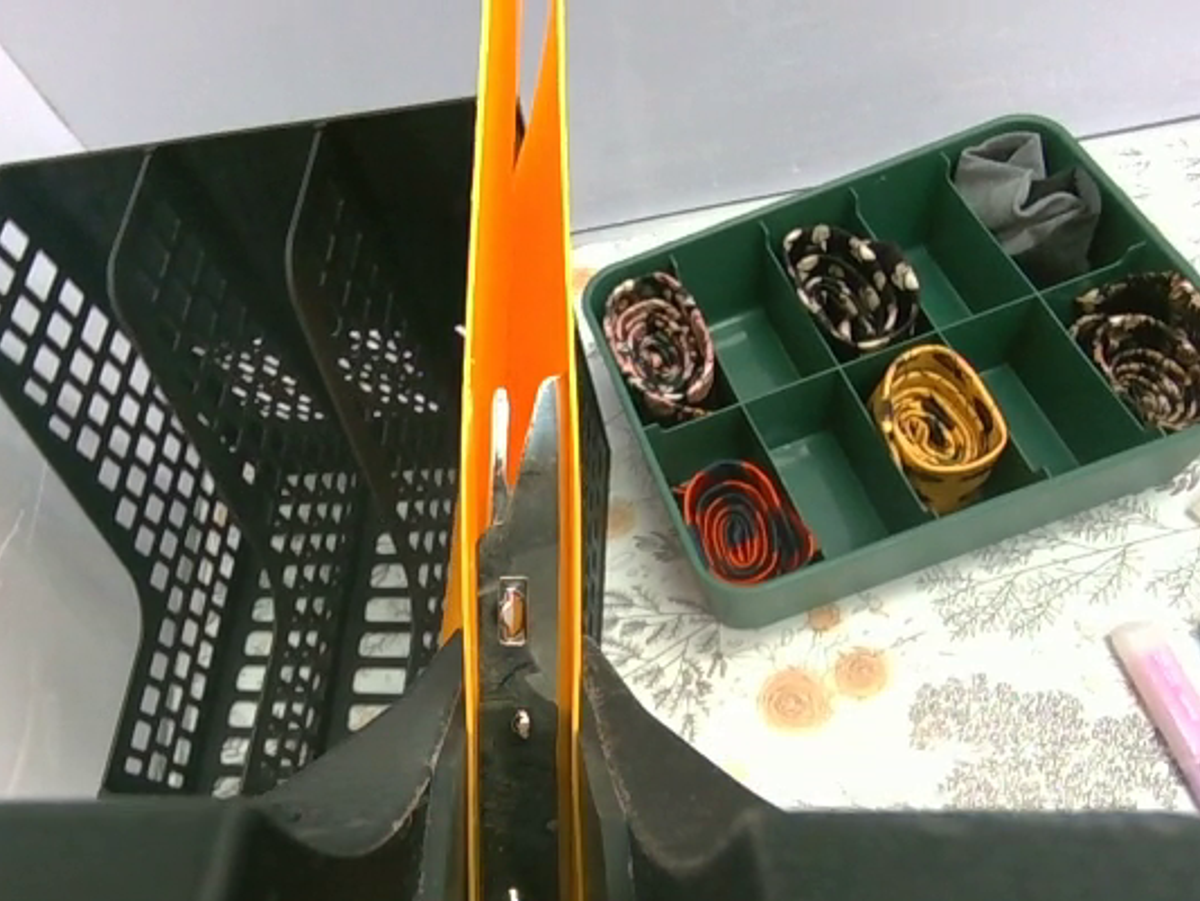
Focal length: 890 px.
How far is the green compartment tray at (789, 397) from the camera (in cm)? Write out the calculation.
Physical size: about 30.3 cm
Edges: (649, 461), (1185, 261)
Size in the image = sqrt((1185 - 649)^2 + (461 - 261)^2) = 572 px
Distance = focal length * physical size / size in the image = 890 * 30.3 / 572 = 47.1 cm
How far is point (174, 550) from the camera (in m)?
0.52
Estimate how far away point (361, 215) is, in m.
0.41
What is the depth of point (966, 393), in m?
0.48
